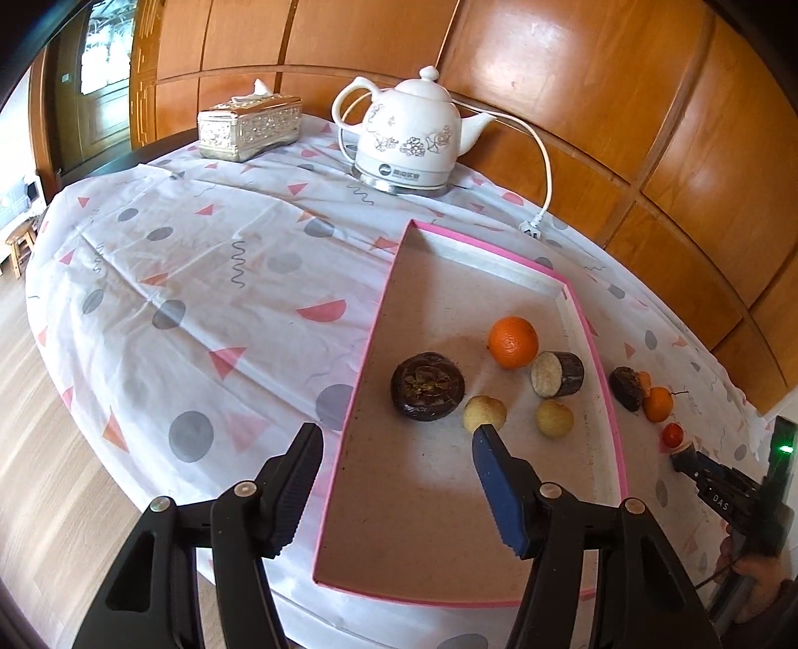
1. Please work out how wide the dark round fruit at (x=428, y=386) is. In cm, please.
Roughly 4.4 cm.
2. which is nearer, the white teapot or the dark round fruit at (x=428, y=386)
The dark round fruit.
